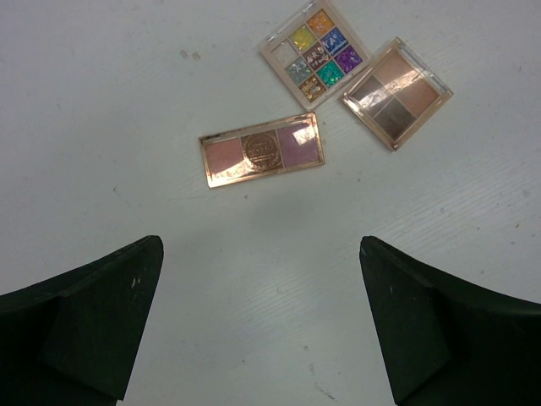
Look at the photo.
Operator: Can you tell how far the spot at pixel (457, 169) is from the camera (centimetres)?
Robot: 28.6 cm
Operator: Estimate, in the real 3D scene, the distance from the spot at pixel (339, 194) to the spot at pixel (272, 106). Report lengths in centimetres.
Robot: 9.8 cm
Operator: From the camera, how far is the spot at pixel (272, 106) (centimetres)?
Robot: 29.0 cm
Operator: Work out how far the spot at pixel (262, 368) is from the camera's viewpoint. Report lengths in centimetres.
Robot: 31.7 cm
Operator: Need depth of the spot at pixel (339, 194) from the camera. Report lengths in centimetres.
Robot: 29.5 cm
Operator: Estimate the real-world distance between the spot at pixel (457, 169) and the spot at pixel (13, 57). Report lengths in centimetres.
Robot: 41.3 cm
